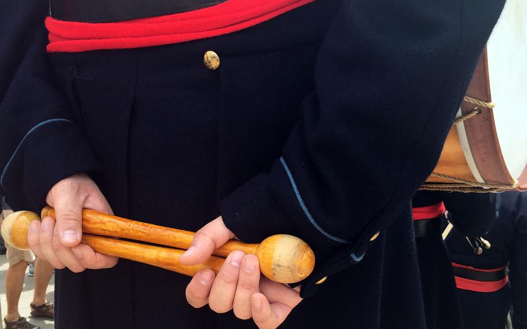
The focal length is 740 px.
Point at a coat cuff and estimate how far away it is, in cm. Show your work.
Position in the image: (257, 209)
Opposite edges: (227, 226), (290, 188)
Apparent span = sqrt((290 - 227)**2 + (226 - 188)**2) = 74 px
True span ~ 9.5 cm
Distance from the camera = focal length * true span / apparent span = 740 * 9.5 / 74 = 95.0 cm
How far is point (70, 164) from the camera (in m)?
1.06
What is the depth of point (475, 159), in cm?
110.5
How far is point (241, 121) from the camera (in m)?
1.02
